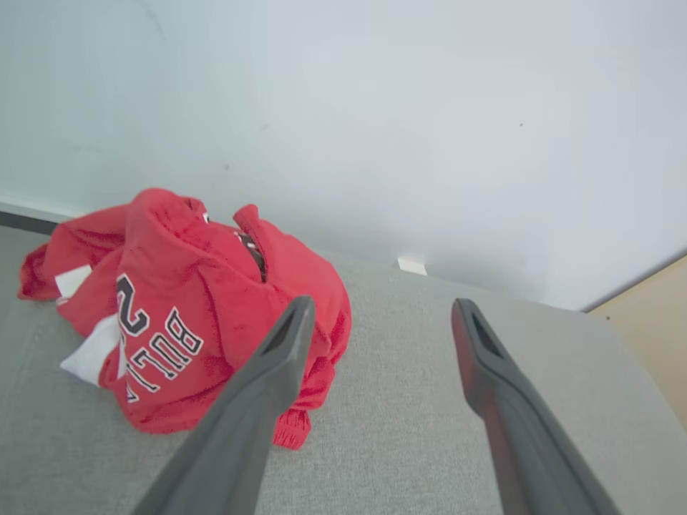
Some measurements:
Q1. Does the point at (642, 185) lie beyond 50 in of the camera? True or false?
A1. False

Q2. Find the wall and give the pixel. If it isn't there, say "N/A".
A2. (431, 107)

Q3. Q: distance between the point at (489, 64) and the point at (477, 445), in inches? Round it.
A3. 18

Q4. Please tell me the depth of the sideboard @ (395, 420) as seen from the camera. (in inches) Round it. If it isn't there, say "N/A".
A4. N/A

